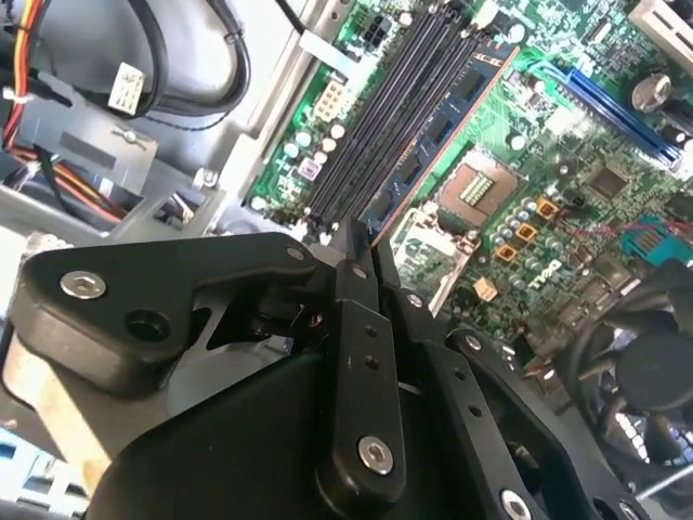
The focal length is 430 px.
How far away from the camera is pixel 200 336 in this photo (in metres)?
0.09

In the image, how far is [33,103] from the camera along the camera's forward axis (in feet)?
0.65

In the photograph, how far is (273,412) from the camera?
0.07 meters

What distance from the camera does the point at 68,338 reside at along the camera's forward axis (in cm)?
6.3

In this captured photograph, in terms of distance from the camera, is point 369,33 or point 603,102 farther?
point 603,102

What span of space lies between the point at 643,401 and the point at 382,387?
0.20 metres

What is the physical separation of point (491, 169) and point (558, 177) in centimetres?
4.4

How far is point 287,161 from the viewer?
0.845 feet

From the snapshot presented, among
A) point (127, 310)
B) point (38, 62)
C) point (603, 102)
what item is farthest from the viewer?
point (603, 102)

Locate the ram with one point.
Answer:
[433,141]

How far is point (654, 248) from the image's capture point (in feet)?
0.85

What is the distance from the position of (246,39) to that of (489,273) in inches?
8.42

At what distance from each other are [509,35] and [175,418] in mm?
240

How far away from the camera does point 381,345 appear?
8.9 centimetres

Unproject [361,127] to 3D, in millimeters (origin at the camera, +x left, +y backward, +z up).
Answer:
(-9, -241, 74)

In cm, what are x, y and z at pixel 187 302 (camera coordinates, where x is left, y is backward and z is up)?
(2.8, -7.7, -0.8)

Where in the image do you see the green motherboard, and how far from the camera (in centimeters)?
(563, 218), 27.7 centimeters

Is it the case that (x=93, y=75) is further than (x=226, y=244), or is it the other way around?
(x=93, y=75)

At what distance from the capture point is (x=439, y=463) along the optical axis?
73 millimetres
